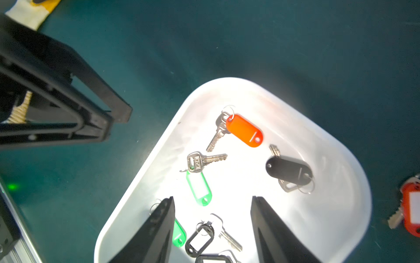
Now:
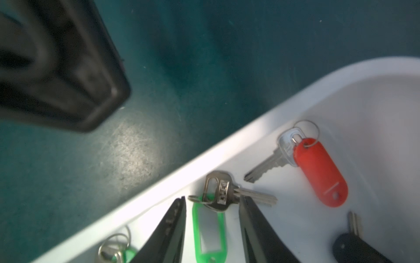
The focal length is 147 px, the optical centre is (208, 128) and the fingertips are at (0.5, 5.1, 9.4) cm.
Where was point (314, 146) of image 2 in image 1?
[234, 117]
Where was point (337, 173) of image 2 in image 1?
[253, 127]
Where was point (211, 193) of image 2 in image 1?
[191, 165]
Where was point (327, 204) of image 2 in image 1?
[253, 146]
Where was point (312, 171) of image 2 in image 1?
[238, 132]
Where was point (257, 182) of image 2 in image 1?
[213, 150]
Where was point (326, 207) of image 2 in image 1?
[254, 148]
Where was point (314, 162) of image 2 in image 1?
[238, 126]
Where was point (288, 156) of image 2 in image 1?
[224, 129]
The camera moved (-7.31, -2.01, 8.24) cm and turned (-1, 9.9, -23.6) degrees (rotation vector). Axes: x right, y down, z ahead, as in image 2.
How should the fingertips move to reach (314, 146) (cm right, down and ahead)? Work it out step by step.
Match in image 1: (234, 117)
Lens distortion: small
With the camera's turn undone = (234, 117) rotated by (1, -9.9, 23.6) degrees = (212, 121)
Parallax in x = 212 − 314 = -102 px
Pixels from centre = 212 − 208 = 4 px
Depth = (focal length × move right − pixels from centre × move ahead) ÷ parallax = (147 × (-7.31) − 4 × 8.24) ÷ (-102) = (-1074.57 − 32.96) ÷ (-102) = -1107.53 ÷ (-102) = 10.9 cm
Right of the camera ≈ 7.8 cm
Down from the camera ≈ 1.2 cm
Offset = (right, down, depth) − fingertips = (7.8, 1.2, 10.9) − (0.5, 5.1, 9.4) = (7.3, -3.9, 1.5) cm
If I closed now, would that point be between the fingertips? no
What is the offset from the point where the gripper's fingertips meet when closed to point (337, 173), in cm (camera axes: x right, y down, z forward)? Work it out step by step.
Match in image 1: (253, 127)
Lens distortion: small
With the camera's turn undone = (253, 127) rotated by (1, -9.9, 23.6) degrees = (224, 137)
Parallax in x = 224 − 337 = -113 px
Pixels from centre = 224 − 208 = 16 px
Depth = (focal length × move right − pixels from centre × move ahead) ÷ parallax = (147 × (-7.31) − 16 × 8.24) ÷ (-113) = (-1074.57 − 131.84) ÷ (-113) = -1206.41 ÷ (-113) = 10.7 cm
Right of the camera = (x − centre x) × depth ÷ focal length = (337 − 208) × 10.7 ÷ 147 = 9.4 cm
Down from the camera = (y − centre y) × depth ÷ focal length = (173 − 128) × 10.7 ÷ 147 = 3.3 cm
Offset = (right, down, depth) − fingertips = (9.4, 3.3, 10.7) − (0.5, 5.1, 9.4) = (8.9, -1.8, 1.3) cm
If I closed now, would that point be between the fingertips? no
